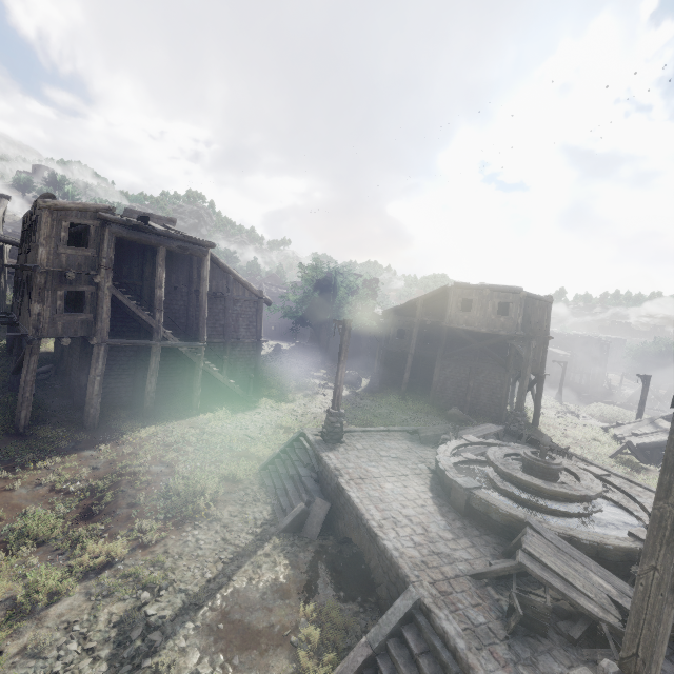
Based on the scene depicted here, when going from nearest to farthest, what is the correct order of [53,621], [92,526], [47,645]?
[47,645] < [53,621] < [92,526]

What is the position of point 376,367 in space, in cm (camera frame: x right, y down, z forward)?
(333, 253, 2838)

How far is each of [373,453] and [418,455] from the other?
1829mm

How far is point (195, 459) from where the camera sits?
13.3 meters

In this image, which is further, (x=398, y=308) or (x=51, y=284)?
(x=398, y=308)

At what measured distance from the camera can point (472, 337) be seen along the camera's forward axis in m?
24.4

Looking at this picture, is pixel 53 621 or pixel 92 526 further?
pixel 92 526

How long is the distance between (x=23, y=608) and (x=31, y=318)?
11.0 m

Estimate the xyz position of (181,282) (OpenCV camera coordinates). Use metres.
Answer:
(-9.01, -3.15, 19.55)

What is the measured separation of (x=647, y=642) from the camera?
12.8ft

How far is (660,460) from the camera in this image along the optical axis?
20484 millimetres

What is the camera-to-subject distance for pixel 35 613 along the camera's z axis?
21.9ft

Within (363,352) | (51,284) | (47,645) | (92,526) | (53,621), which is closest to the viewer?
(47,645)

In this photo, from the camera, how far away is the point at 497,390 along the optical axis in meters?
25.0

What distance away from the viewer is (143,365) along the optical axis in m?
18.6

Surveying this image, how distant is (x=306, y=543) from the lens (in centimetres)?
955

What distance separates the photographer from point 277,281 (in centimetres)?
7369

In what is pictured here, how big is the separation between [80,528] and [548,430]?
26937 mm

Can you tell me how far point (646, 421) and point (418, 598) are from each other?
26943 mm

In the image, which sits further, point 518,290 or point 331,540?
point 518,290

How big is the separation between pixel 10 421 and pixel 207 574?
468 inches

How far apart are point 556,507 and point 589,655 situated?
14.4 feet

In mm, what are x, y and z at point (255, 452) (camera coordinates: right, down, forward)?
(-3548, 5013, 14648)
